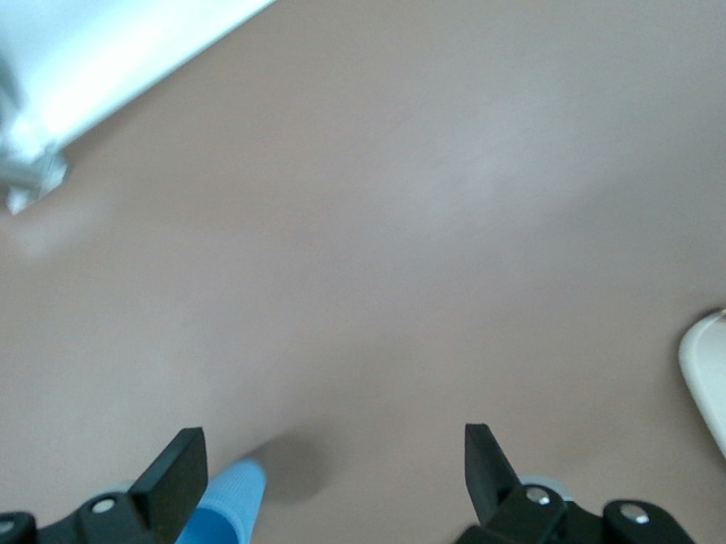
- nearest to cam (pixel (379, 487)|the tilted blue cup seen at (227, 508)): The tilted blue cup seen at (227, 508).
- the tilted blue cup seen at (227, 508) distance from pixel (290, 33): 54 cm.
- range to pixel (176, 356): 56 cm.
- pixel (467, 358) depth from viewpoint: 53 cm.
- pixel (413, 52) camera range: 53 cm.
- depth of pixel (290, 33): 53 cm.
